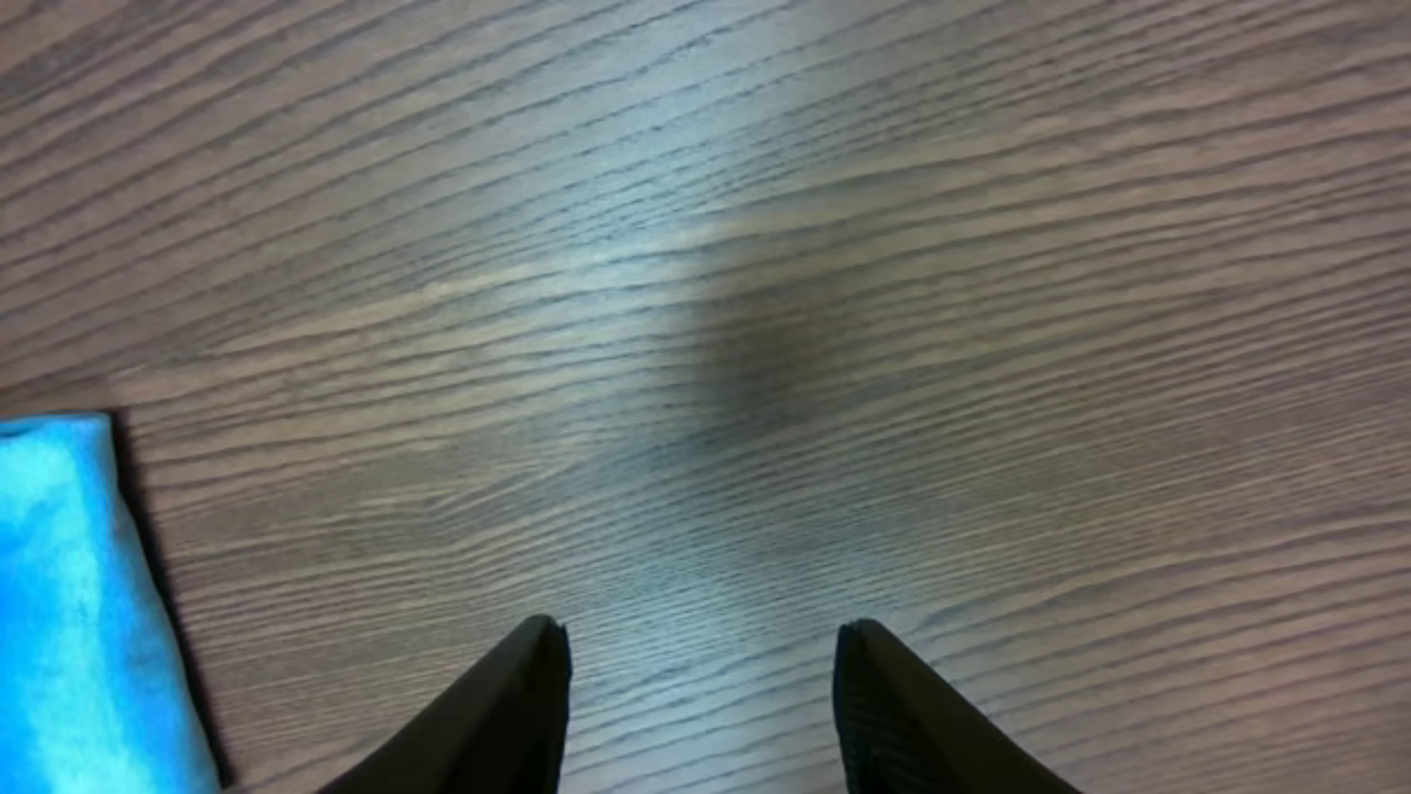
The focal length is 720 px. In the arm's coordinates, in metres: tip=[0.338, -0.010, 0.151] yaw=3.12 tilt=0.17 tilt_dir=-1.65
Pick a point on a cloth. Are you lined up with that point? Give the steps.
Cloth: pixel (100, 724)
Where the gripper would land: (697, 376)
Offset right in the picture: about -0.224 m
Offset up in the picture: about -0.132 m
Picture right, in the arm's axes = (cos(yaw), sin(yaw)) = (cos(3.12), sin(3.12)) = (-1.000, 0.022)
Picture up, in the arm's axes = (-sin(yaw), cos(yaw)) = (-0.022, -1.000)
Move = offset right * picture right + offset up * picture up = -0.224 * (-1.000, 0.022) + (-0.132) * (-0.022, -1.000) = (0.227, 0.127) m
Target = tip + move = (0.338, -0.010) + (0.227, 0.127) = (0.565, 0.117) m
Length of the move = sqrt(0.227^2 + 0.127^2) = 0.260 m
Lined up (within 0.02 m)? 0.260 >= 0.02, so no
